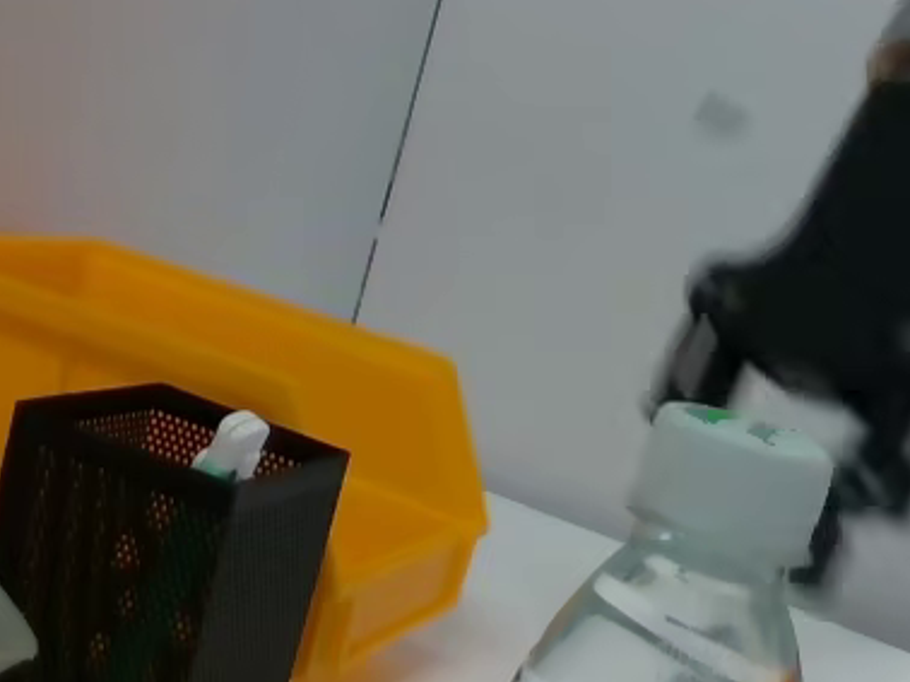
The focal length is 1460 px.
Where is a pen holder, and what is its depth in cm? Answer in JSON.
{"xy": [162, 577], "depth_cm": 39.3}
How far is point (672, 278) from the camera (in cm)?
88.5
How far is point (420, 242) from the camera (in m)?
0.93
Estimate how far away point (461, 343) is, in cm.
92.5
